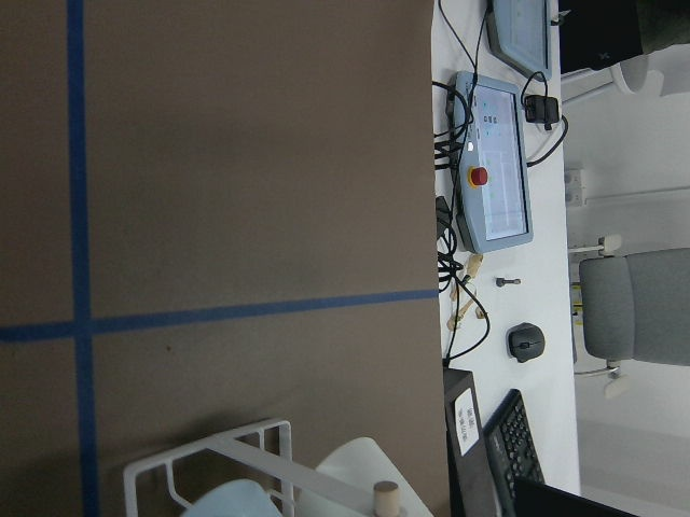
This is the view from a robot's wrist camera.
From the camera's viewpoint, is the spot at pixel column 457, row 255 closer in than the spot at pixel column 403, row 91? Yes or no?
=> No
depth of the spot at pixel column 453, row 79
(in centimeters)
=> Somewhere near 82.5 cm.
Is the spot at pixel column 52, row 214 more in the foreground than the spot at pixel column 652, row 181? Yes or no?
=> Yes
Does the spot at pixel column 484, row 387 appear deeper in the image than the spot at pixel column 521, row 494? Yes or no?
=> Yes
